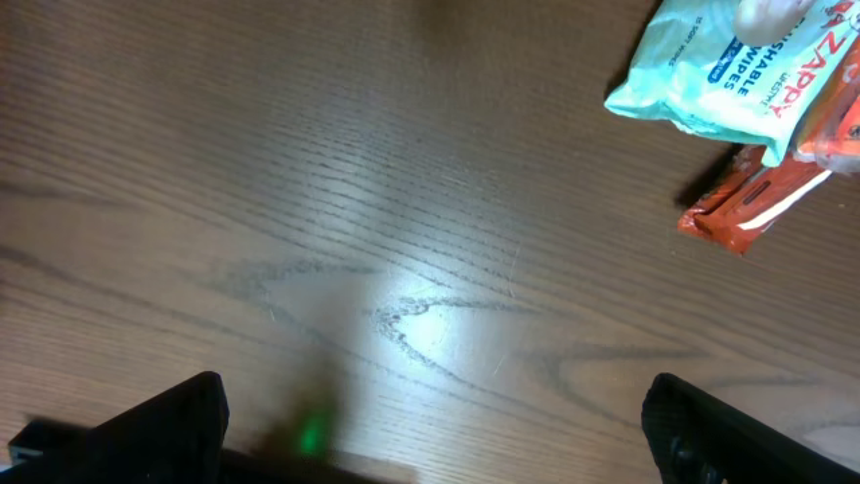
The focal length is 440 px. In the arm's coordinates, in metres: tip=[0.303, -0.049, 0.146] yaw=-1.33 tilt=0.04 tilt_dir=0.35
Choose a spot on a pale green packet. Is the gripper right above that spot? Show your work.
Pale green packet: pixel (733, 89)
Going straight down, the gripper lands at: (433, 186)
Gap right in the picture ≈ 0.126 m
Gap up in the picture ≈ 0.057 m
Picture right, in the arm's axes = (cos(yaw), sin(yaw)) = (cos(-1.33), sin(-1.33)) = (0.238, -0.971)
Picture up, in the arm's axes = (-sin(yaw), cos(yaw)) = (0.971, 0.238)
Move = gap right × picture right + gap up × picture up = 0.126 × (0.238, -0.971) + 0.057 × (0.971, 0.238) = (0.085, -0.109) m
Goal = tip + move = (0.303, -0.049) + (0.085, -0.109) = (0.388, -0.158) m
Distance to move = √(0.085² + (-0.109)²) = 0.138 m
Lined up (within 0.02 m)? 0.138 ≥ 0.02, so no
